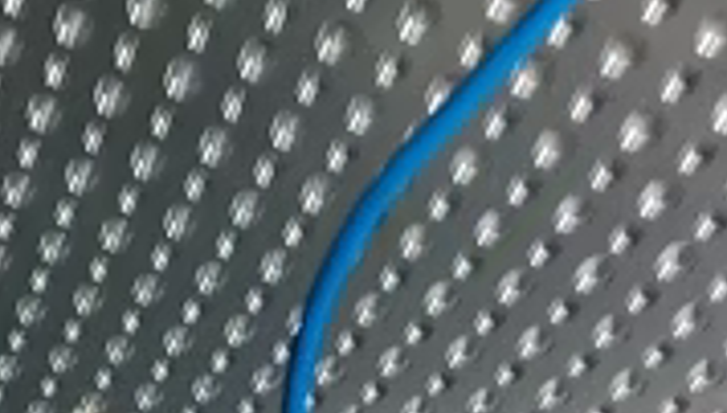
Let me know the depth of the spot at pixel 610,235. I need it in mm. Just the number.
307
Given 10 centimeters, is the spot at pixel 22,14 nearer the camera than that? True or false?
False
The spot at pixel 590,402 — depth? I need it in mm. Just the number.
342
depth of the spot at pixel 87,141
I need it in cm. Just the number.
31.6
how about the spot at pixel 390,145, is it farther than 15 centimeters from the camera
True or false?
True
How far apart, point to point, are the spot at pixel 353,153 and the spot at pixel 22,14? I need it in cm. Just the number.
8.6
